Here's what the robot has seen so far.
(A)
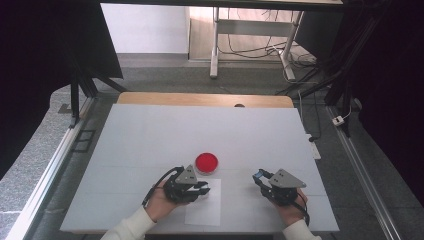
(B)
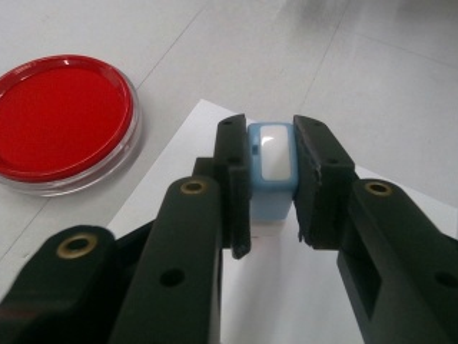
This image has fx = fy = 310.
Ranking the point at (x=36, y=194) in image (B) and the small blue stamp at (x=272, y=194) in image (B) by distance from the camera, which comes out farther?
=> the point at (x=36, y=194) in image (B)
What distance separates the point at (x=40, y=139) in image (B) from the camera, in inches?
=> around 6.1 in
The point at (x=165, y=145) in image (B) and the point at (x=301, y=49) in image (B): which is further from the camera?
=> the point at (x=301, y=49) in image (B)
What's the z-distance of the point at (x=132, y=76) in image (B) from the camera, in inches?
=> around 7.5 in
